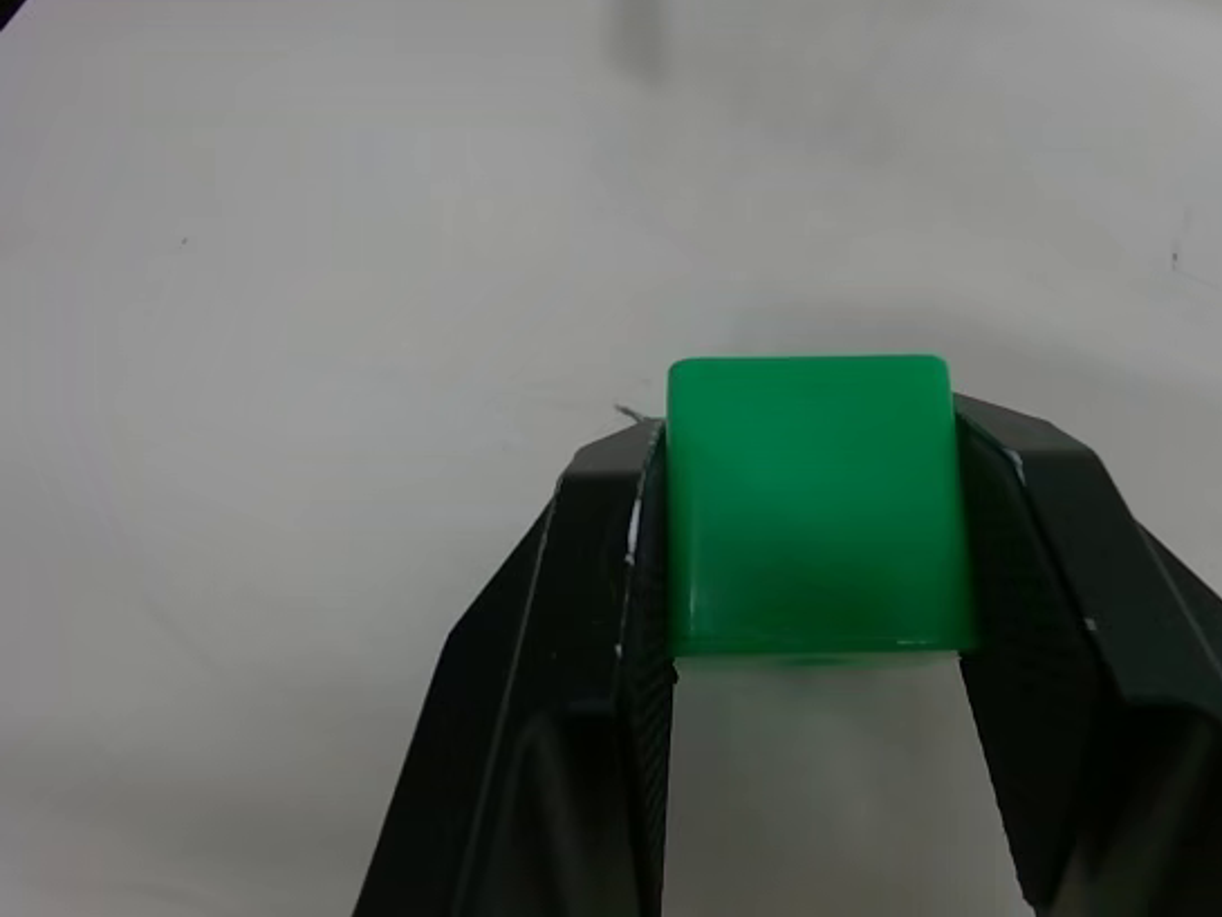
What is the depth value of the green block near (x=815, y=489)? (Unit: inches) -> 3.2 inches
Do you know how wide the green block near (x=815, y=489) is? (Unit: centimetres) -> 2.6 centimetres
